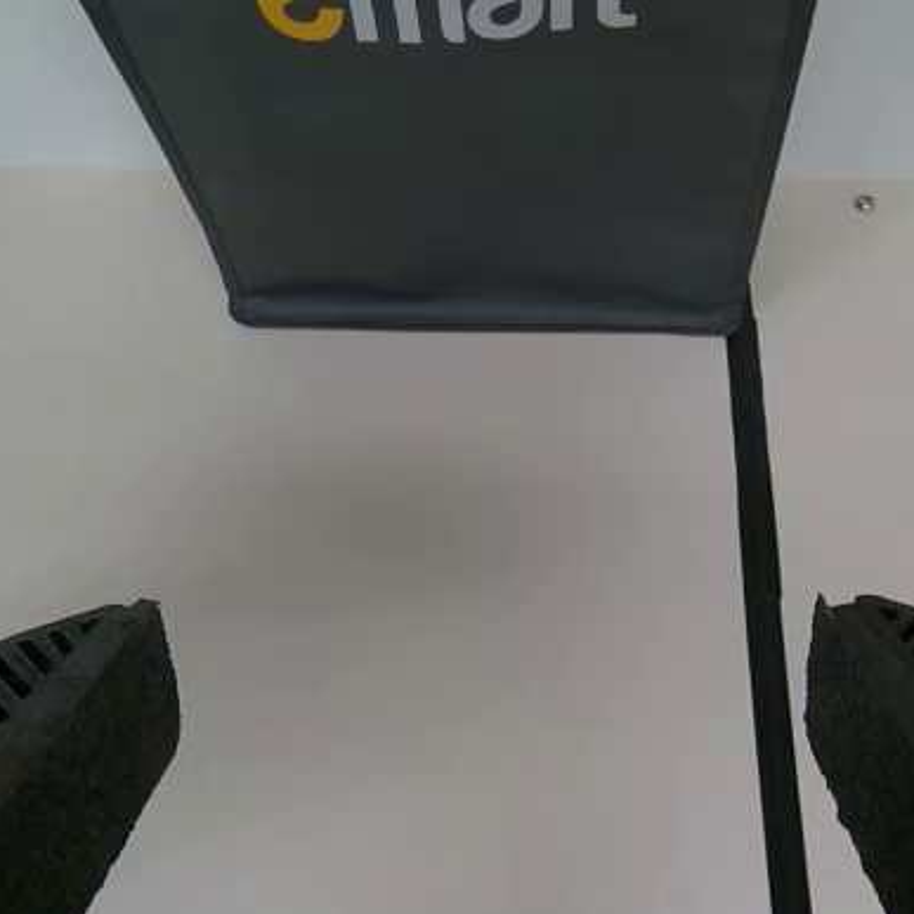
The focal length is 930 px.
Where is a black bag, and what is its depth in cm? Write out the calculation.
Location: (393, 164)
Opposite edges: (173, 166), (773, 166)
Size in pixels = 773 - 173 = 600 px
True size: about 28.6 cm
Distance = focal length * true size / size in pixels = 930 * 28.6 / 600 = 44.3 cm
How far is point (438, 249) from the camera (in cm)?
48.7
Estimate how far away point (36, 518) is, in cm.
48.2
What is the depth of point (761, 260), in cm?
56.2
